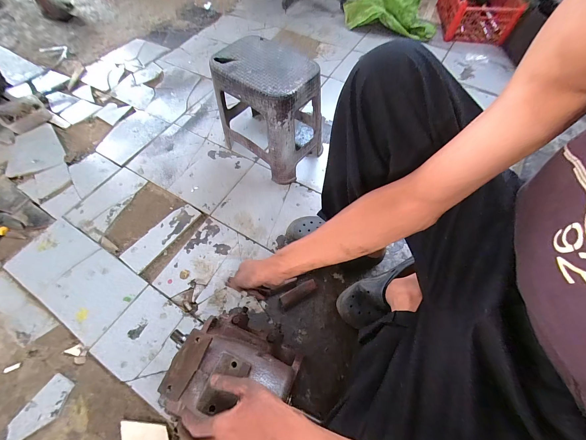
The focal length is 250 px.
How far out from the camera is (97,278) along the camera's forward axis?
69.5cm

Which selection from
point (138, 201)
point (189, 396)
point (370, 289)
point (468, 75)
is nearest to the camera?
point (189, 396)

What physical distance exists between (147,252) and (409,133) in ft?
2.413

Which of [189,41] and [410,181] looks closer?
[410,181]

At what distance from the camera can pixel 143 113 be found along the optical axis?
1020mm

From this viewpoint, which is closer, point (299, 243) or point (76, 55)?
point (299, 243)

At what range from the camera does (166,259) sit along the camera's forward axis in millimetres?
728

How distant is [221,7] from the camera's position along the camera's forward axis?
54.64 inches

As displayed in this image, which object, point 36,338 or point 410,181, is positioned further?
point 36,338

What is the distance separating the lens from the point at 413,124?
341 mm

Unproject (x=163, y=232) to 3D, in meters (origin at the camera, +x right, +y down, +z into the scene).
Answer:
(-0.393, 0.037, 0.763)

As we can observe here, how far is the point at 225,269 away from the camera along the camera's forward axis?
704mm

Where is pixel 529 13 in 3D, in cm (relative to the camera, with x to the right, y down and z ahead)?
(100.5, -87.5, 106.3)

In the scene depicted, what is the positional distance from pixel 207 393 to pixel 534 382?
0.444 m

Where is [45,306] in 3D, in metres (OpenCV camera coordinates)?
(-0.657, 0.229, 0.665)

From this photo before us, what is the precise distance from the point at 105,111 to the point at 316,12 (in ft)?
3.800

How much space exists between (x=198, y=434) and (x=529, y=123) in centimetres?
50.2

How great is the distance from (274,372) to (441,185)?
38.0cm

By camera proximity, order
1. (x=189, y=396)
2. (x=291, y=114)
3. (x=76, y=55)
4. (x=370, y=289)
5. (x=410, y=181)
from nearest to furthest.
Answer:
(x=410, y=181) < (x=189, y=396) < (x=370, y=289) < (x=291, y=114) < (x=76, y=55)

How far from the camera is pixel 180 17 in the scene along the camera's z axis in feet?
4.536

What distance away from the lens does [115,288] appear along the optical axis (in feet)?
2.230

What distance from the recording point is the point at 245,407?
1.093 feet

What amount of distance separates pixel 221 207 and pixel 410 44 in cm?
64.2
